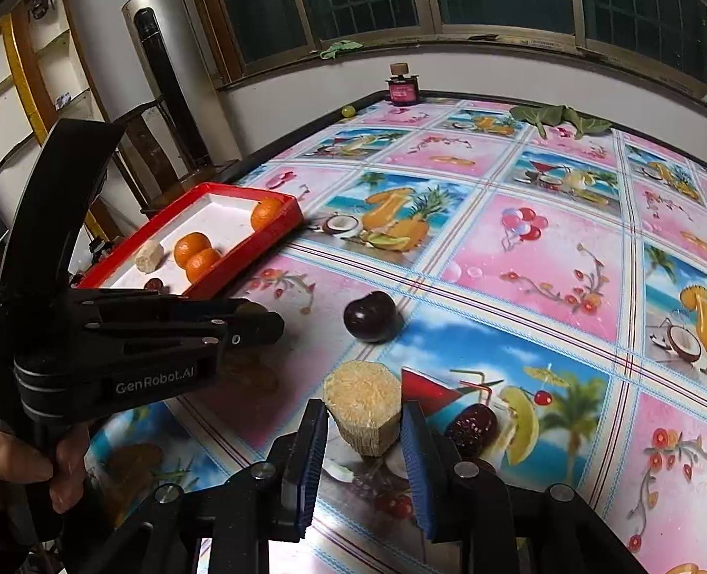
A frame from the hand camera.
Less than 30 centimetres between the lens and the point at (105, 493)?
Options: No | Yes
Yes

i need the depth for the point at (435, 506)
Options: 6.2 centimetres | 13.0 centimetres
6.2 centimetres

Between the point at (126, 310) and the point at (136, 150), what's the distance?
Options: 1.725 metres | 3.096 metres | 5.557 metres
1.725 metres

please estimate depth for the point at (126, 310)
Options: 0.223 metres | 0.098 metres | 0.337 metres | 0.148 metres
0.148 metres

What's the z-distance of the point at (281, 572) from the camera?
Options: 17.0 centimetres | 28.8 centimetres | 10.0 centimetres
10.0 centimetres

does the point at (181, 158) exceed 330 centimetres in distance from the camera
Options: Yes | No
No

